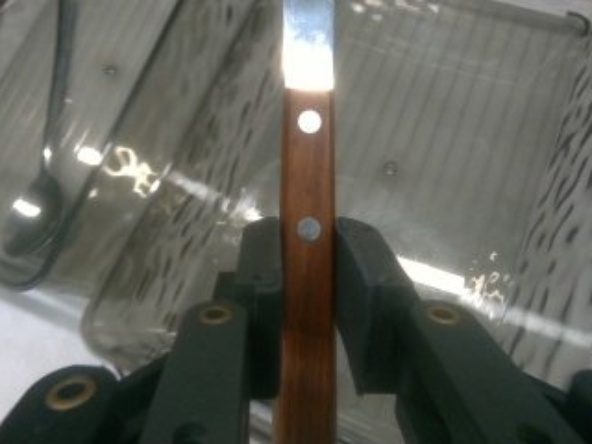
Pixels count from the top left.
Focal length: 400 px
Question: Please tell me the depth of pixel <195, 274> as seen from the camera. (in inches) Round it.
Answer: 8 inches.

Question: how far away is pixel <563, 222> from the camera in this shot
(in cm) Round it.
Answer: 18 centimeters.

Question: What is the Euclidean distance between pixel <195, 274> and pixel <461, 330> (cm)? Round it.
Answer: 16 centimeters.

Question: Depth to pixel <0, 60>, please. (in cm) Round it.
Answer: 25 centimeters.

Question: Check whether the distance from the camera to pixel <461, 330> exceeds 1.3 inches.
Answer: Yes.

